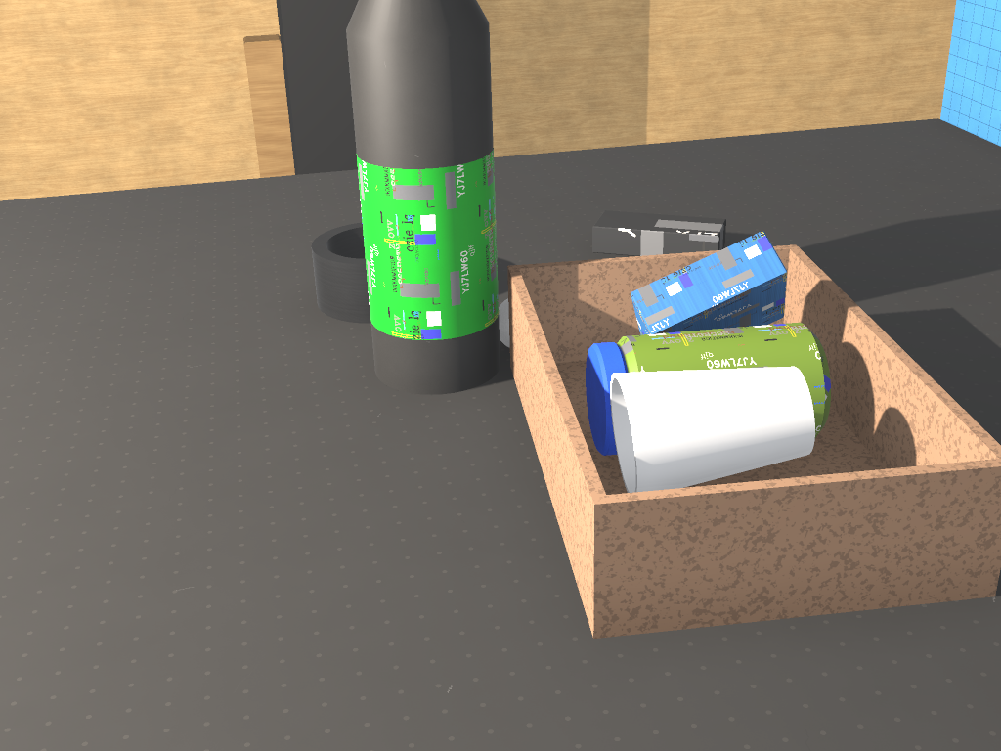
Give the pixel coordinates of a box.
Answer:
(717, 291)

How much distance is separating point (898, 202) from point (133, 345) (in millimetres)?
706

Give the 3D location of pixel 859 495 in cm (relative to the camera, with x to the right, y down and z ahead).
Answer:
(16.5, 5.5, 54.5)

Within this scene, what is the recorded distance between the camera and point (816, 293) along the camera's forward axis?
76.6 centimetres

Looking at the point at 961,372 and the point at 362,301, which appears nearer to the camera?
the point at 961,372

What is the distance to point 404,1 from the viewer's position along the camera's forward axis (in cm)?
69.2

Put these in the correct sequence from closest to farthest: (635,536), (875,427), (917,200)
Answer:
1. (635,536)
2. (875,427)
3. (917,200)

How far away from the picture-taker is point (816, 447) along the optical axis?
0.710 metres

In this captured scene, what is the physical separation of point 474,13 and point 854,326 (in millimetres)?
295

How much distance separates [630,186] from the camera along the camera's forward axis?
46.94 inches

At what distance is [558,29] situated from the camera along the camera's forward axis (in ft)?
10.258

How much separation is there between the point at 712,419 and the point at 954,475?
0.391 ft

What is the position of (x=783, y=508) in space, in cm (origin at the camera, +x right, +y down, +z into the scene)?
(12.9, 6.1, 54.3)

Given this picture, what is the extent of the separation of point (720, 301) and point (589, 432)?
115mm

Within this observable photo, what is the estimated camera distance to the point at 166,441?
74.7 cm

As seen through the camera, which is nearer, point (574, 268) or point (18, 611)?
point (18, 611)

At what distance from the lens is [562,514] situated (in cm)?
63.2

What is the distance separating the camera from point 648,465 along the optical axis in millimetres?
602
